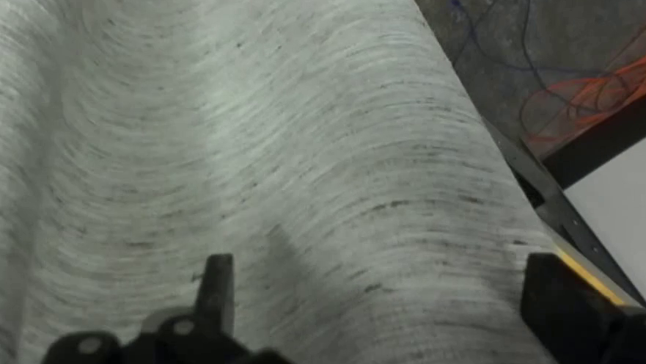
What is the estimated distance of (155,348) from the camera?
109 millimetres

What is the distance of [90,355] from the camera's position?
99 mm

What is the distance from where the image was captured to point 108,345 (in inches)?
4.08

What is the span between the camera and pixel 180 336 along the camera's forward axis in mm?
109

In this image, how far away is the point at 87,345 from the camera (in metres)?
0.102

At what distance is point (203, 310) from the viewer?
0.400 ft

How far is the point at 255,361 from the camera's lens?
0.309 ft

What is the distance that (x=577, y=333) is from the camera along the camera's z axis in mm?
136

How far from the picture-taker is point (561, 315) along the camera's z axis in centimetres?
14.3
